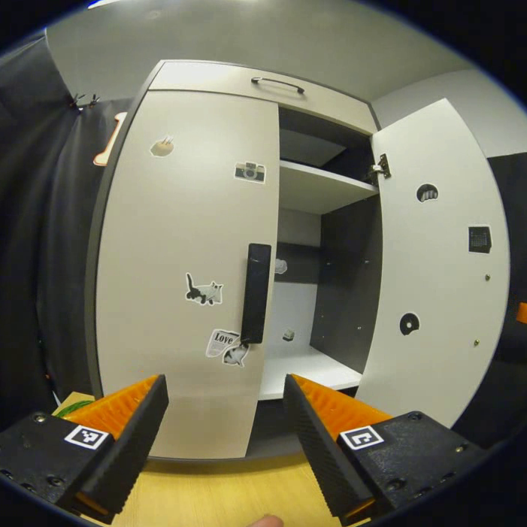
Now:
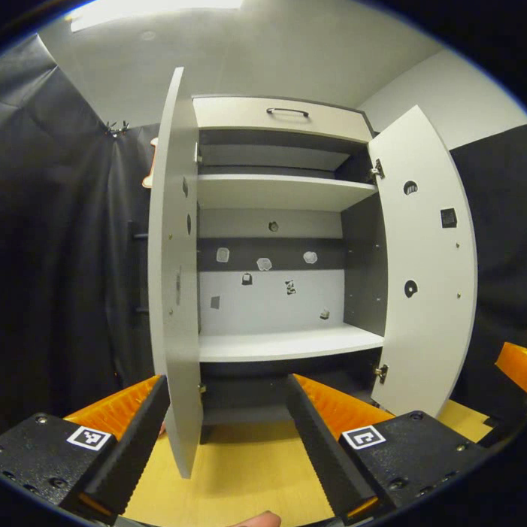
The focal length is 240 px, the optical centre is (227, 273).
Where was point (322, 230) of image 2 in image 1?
[296, 234]
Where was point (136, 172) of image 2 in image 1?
[91, 148]
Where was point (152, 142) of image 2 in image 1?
[117, 116]
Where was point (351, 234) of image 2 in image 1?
[334, 243]
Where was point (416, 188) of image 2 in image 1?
[435, 194]
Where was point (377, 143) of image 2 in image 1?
[384, 136]
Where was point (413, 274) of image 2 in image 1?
[416, 305]
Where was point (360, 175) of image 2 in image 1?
[356, 172]
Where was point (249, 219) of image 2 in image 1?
hidden
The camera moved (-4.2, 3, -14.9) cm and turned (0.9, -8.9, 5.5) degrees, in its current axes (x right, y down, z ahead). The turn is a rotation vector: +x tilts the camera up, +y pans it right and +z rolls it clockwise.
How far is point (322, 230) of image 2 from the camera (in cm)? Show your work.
In image 1: (296, 234)
Lens distortion: too large to triangulate
Depth ≈ 77.1 cm
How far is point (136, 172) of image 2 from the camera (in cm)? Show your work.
In image 1: (91, 148)
Lens distortion: too large to triangulate
Depth ≈ 87.1 cm
